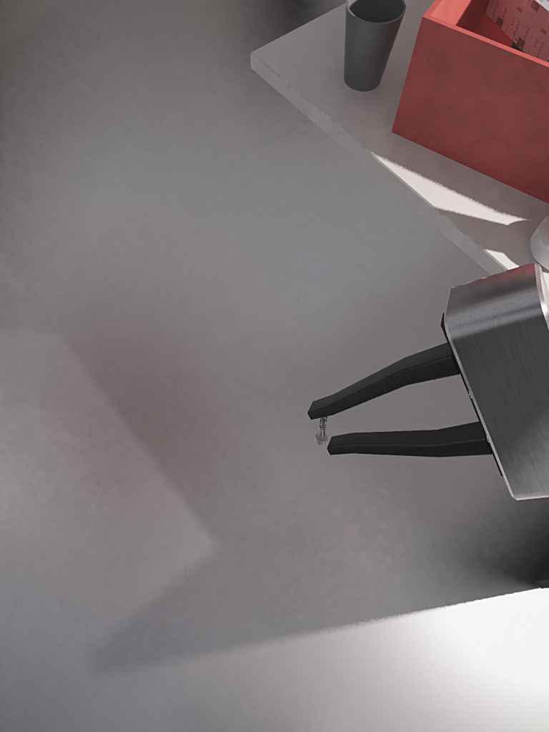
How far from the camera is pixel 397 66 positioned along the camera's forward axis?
0.856m

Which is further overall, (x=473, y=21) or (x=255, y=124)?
(x=255, y=124)

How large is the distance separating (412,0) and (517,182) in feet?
1.399

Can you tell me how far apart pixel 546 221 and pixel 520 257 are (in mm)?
52

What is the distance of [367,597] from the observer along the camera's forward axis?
1.141 metres

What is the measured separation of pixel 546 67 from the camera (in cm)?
61.0

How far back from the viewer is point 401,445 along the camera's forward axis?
374 millimetres

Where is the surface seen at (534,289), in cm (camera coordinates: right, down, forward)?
(13.4, -4.0, 27.8)

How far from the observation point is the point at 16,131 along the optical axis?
1674mm

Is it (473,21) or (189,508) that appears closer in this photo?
(473,21)

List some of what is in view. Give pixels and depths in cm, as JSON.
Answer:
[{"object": "cup", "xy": [369, 40], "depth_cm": 74.7}]

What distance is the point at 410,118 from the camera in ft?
2.493

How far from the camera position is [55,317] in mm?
1406

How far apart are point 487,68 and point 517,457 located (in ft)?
1.754

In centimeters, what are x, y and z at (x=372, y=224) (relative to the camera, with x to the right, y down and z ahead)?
(28.2, -40.7, 155.1)

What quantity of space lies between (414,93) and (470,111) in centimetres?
7.9

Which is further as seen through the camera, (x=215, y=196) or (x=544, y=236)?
(x=215, y=196)

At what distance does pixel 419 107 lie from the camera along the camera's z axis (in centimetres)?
73.9
